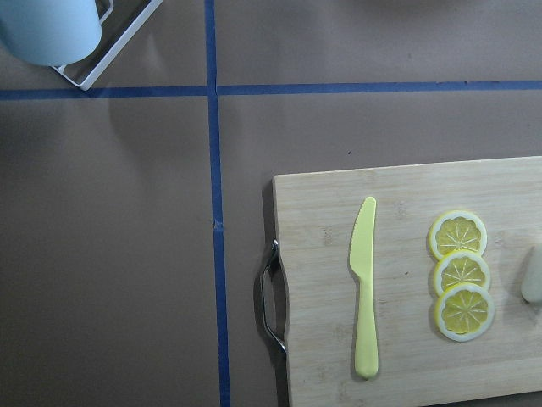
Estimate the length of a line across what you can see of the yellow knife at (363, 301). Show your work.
Actual size ≈ 16.5 cm
Endpoints: (362, 204), (364, 377)
Size in pixels = √((364 − 362)² + (377 − 204)²) = 173 px
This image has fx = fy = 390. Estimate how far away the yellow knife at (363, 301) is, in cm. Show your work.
Distance = focal length × actual size ÷ size in pixels = 390 × 16.5 ÷ 173 = 37.2 cm
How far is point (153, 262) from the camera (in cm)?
37.8
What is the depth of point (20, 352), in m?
0.362
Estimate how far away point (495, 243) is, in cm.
39.7
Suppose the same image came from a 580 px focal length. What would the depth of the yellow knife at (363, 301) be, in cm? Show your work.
Distance = focal length × actual size ÷ size in pixels = 580 × 16.5 ÷ 173 = 55.3 cm
